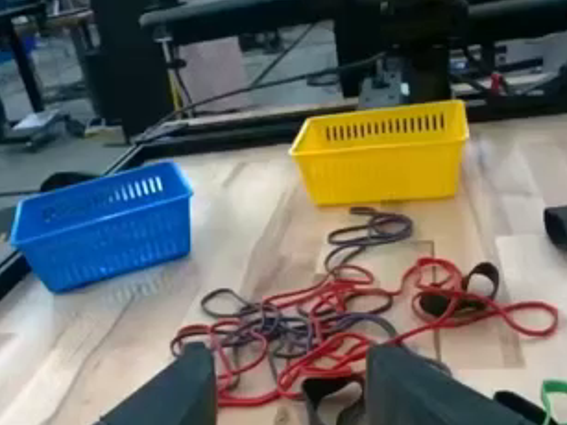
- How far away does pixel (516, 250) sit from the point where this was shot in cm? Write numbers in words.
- forty-four centimetres
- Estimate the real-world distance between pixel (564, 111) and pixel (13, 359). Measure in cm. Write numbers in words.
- sixty-one centimetres
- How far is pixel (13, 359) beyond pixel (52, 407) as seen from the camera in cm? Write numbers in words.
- six centimetres
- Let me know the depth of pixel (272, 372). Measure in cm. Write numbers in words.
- thirty-five centimetres
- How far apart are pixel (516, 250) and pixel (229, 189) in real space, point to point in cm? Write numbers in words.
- thirty-one centimetres
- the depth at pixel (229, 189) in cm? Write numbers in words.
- sixty-four centimetres
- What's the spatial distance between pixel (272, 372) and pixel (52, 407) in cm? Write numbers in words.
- fourteen centimetres
